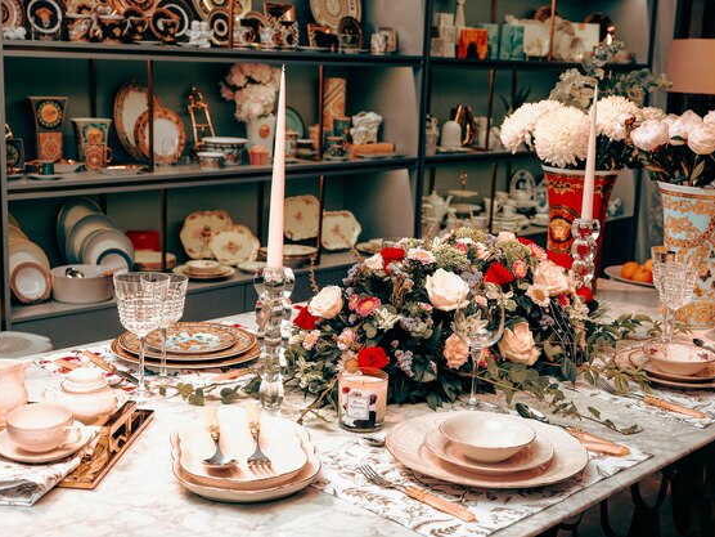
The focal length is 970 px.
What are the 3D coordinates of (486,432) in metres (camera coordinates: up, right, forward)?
(-0.24, 0.19, 1.45)

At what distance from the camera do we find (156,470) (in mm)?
1391

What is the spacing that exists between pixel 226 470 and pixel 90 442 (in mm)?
239

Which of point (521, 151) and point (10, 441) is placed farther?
point (521, 151)

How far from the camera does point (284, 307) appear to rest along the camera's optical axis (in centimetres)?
154

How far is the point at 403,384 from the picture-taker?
5.54 feet

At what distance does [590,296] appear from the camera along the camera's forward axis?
2.04m

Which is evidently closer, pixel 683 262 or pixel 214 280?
pixel 683 262

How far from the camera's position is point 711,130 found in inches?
83.3

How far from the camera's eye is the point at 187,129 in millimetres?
3837

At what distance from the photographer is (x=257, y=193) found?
162 inches

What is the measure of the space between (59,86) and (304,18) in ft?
3.71

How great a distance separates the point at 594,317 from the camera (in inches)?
80.8

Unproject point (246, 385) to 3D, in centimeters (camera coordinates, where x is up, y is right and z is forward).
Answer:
(-21, -20, 173)

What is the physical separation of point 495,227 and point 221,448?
352cm

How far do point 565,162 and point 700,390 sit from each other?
757 mm

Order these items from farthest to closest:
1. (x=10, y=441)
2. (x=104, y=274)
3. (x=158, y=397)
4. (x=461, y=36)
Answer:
(x=461, y=36) > (x=104, y=274) > (x=158, y=397) > (x=10, y=441)

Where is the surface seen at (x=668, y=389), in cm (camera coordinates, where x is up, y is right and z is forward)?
(-23, 60, 187)

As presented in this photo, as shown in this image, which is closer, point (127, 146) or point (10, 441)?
point (10, 441)

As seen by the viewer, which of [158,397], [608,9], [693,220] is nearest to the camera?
[158,397]

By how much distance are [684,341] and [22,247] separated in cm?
216

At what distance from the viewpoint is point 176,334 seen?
6.53 feet

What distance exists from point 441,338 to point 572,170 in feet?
2.91
